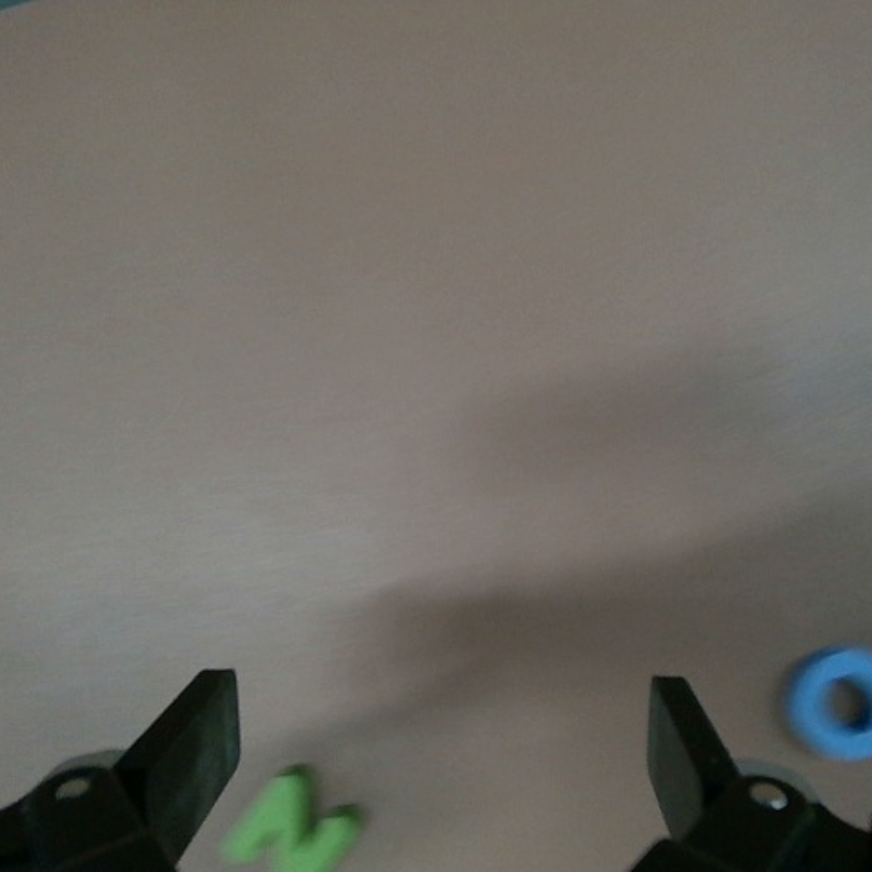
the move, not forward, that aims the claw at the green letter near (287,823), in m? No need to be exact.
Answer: Left by 0.05 meters / down by 0.06 meters
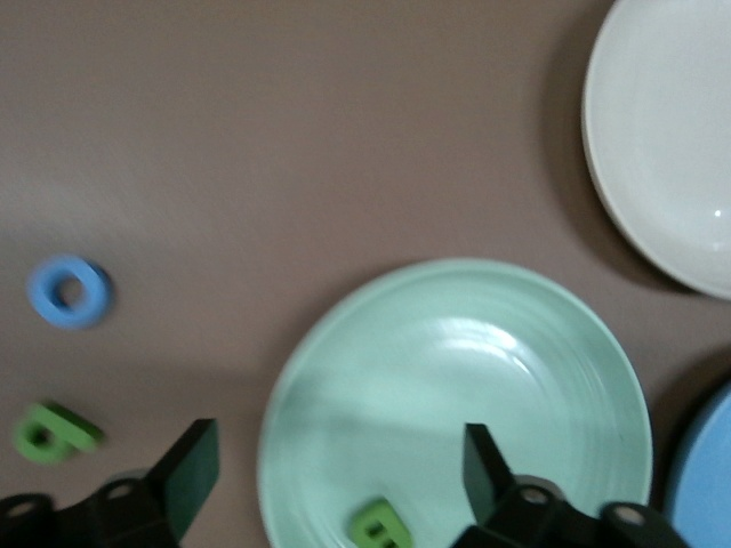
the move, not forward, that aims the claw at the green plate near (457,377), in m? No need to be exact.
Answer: Right by 0.06 meters / up by 0.01 meters
